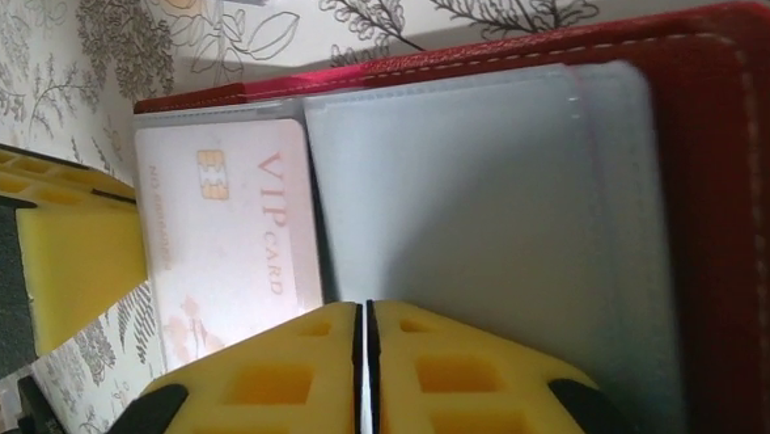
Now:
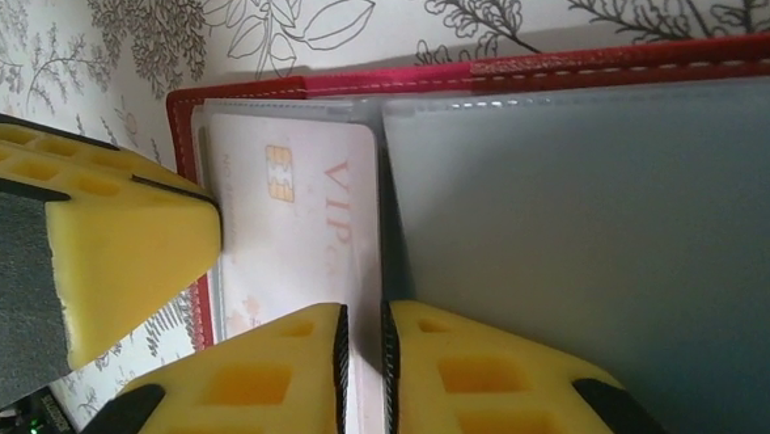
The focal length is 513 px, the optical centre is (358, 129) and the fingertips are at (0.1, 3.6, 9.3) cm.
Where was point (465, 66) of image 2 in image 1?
[364, 65]
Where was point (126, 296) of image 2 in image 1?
[86, 292]
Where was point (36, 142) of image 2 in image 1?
[12, 162]
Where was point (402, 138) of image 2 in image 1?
[319, 127]
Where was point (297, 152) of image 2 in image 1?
[229, 152]
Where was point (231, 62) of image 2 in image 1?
[194, 76]
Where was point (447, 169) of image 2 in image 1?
[355, 150]
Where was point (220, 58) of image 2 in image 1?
[185, 74]
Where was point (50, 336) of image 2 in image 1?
[18, 327]
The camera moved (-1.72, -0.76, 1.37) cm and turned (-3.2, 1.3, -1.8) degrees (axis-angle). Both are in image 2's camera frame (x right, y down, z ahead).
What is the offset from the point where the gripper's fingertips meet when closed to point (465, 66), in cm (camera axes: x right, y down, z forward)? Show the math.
Match in image 1: (364, 65)
Lens distortion: small
Without the rotation = (364, 65) rotated by (3.2, -1.3, 1.8) degrees = (355, 36)
Shift in x = 355 - 465 = -110 px
Pixels from centre = 355 - 358 = -3 px
Depth = (focal length · move right - pixels from centre · move ahead) / shift = (513 · (-1.72) - (-3) · 1.37) / (-110) = (-882.36 - (-4.11)) / (-110) = -878.25 / (-110) = 8.0 cm
Right of the camera = (x - centre x) · depth / focal length = (465 - 358) · 8.0 / 513 = 1.7 cm
Down from the camera = (y - centre y) · depth / focal length = (66 - 129) · 8.0 / 513 = -1.0 cm
Offset = (right, down, depth) - fingertips = (1.7, -1.0, 8.0) - (0.1, 3.6, 9.3) = (1.6, -4.6, -1.3) cm
Between the fingers? no
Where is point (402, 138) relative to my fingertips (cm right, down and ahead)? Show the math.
Match in image 1: (319, 127)
Lens distortion: small
Without the rotation = (319, 127) rotated by (3.2, -1.3, 1.8) degrees = (308, 97)
Shift in x = 308 - 402 = -94 px
Pixels from centre = 308 - 358 = -50 px
Depth = (focal length · move right - pixels from centre · move ahead) / shift = (513 · (-1.72) - (-50) · 1.37) / (-94) = (-882.36 - (-68.5)) / (-94) = -813.86 / (-94) = 8.7 cm
Right of the camera = (x - centre x) · depth / focal length = (402 - 358) · 8.7 / 513 = 0.7 cm
Down from the camera = (y - centre y) · depth / focal length = (138 - 129) · 8.7 / 513 = 0.2 cm
Offset = (right, down, depth) - fingertips = (0.7, 0.2, 8.7) - (0.1, 3.6, 9.3) = (0.6, -3.4, -0.6) cm
Between the fingers? no
